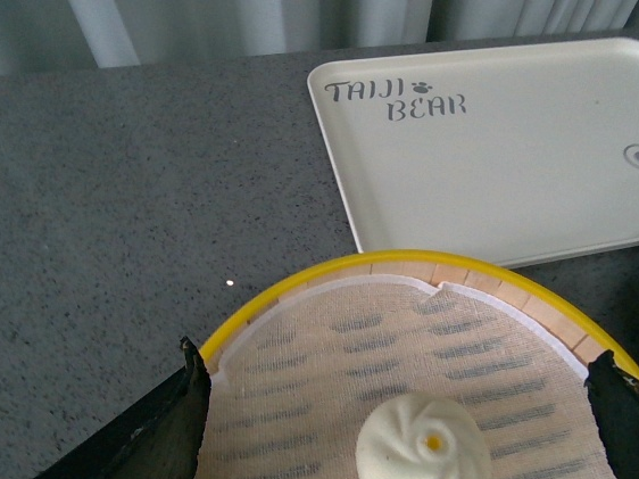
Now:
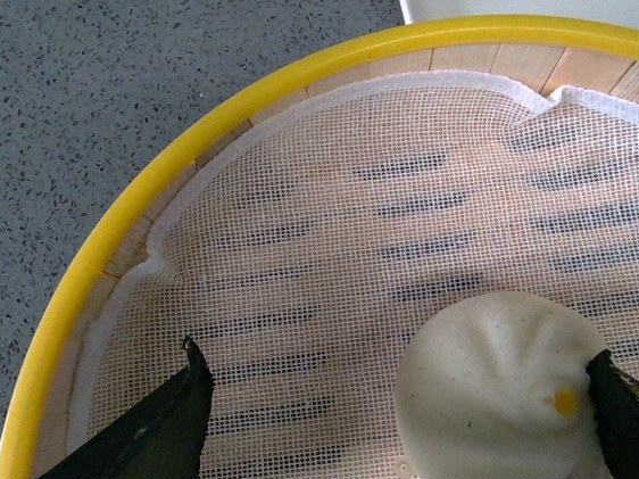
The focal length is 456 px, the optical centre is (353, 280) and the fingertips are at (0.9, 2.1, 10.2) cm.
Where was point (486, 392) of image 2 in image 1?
[395, 441]
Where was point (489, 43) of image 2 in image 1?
[399, 261]
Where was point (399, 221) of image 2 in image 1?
[359, 355]
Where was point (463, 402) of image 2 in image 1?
[384, 447]
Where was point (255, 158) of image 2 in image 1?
[278, 320]
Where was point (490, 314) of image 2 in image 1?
[401, 402]
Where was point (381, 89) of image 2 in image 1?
[347, 284]
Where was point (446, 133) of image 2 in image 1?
[384, 307]
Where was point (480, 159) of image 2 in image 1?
[404, 320]
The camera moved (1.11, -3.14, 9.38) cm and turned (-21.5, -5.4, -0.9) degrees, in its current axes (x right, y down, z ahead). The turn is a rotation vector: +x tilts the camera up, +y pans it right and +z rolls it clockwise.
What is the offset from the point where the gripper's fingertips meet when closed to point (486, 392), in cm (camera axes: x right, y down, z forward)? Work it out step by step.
Match in image 1: (395, 441)
Lens distortion: small
Corrected for the turn = (395, 441) rotated by (21.5, 5.4, 0.9) degrees = (435, 265)
Disparity in y = 265 − 392 = -127 px
Pixels from centre = 265 − 280 = -15 px
Depth = (focal length × move down − pixels from centre × move ahead) / disparity = (456 × (-3.14) − (-15) × 9.38) / (-127) = (-1431.84 − (-140.7)) / (-127) = -1291.14 / (-127) = 10.2 cm
Right of the camera = (x − centre x) × depth / focal length = (486 − 353) × 10.2 / 456 = 3.0 cm
Down from the camera = (y − centre y) × depth / focal length = (392 − 280) × 10.2 / 456 = 2.5 cm
From the fingertips = (right, down, depth) − fingertips = (3.0, 2.5, 10.2) − (0.9, 2.1, 10.2) = (2.1, 0.4, 0.0) cm
Is that point where the fingertips would close? maybe
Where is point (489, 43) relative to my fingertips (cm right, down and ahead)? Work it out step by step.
Match in image 1: (399, 261)
Lens distortion: small, but the shift is too small to rely on once the turn is undone
Depth ≈ 11.6 cm
Right of the camera = (x − centre x) × depth / focal length = (489 − 353) × 11.6 / 456 = 3.5 cm
Down from the camera = (y − centre y) × depth / focal length = (43 − 280) × 11.6 / 456 = -6.0 cm
From the fingertips = (right, down, depth) − fingertips = (3.5, -6.0, 11.6) − (0.9, 2.1, 10.2) = (2.6, -8.1, 1.4) cm
Is that point where the fingertips would close? no
